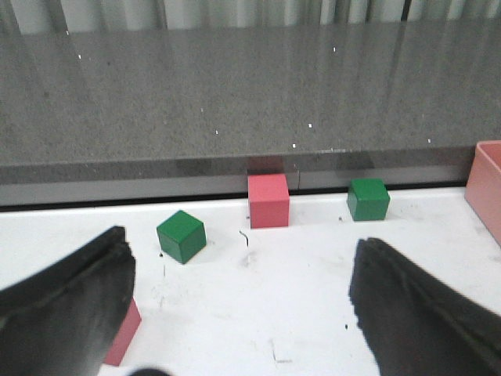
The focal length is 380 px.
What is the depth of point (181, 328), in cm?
46.6
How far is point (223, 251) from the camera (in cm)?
55.8
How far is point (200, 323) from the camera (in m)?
0.470
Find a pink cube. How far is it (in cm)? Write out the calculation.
Pixel: (268, 191)
Edge pixels: (267, 175), (270, 226)
Size in the image = sqrt((270 - 267)**2 + (226 - 175)**2) = 51 px
Actual size ~ 7.9 cm
Depth = focal length * actual size / size in the image = 380 * 7.9 / 51 = 58.9 cm
